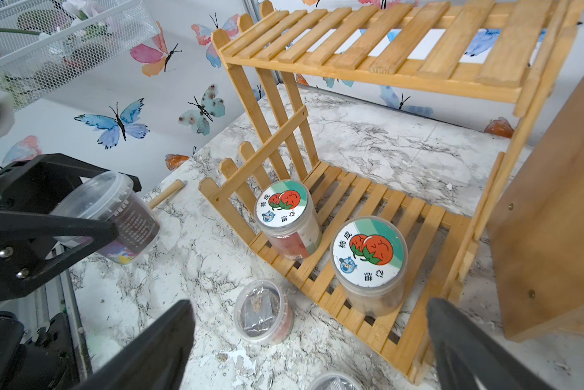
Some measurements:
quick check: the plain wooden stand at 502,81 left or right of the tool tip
right
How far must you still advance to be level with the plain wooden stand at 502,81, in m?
around 0.071 m
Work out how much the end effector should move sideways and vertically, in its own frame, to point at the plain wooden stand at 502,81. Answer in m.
right by 0.101 m, then up by 0.073 m
